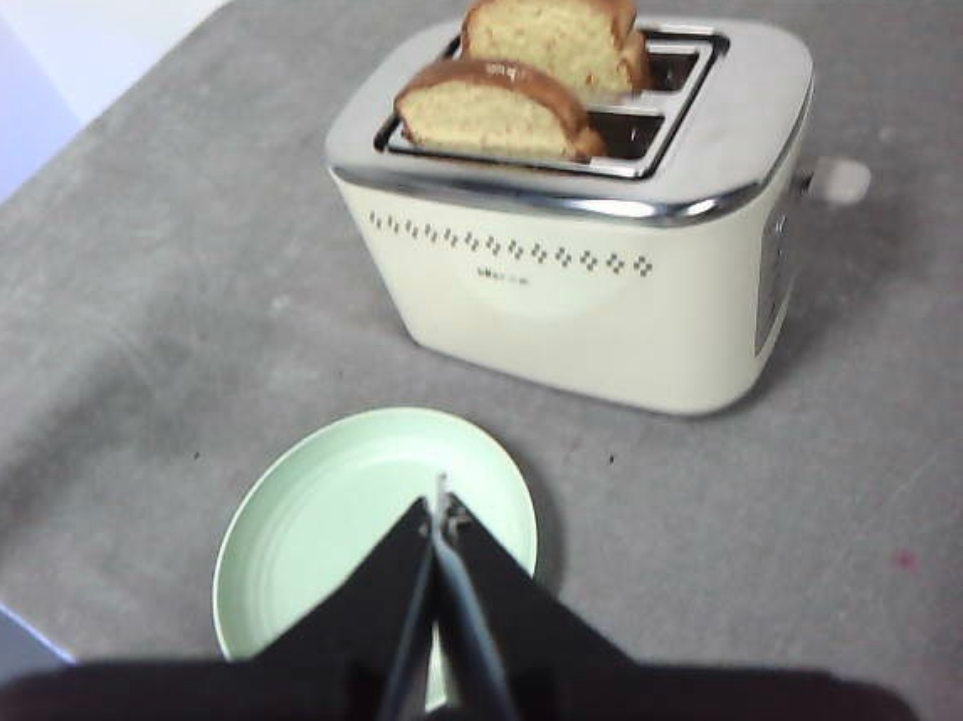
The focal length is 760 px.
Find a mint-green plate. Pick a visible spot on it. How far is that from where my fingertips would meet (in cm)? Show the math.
Where the fingertips would meet: at (438, 515), depth ≈ 13.4 cm
Mint-green plate: at (367, 515), depth ≈ 48.7 cm
Forward = object depth − fingertip depth = 48.7 − 13.4 = 35.3 cm
Right of the fingertips ≈ -4.6 cm
Down from the fingertips ≈ 6.8 cm
Straight-line distance = √(forward² + right² + down²) = √(35.3² + (-4.6)² + 6.8²) = 36.2 cm
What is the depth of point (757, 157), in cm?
33.5
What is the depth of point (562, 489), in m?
0.464
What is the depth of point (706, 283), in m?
0.364
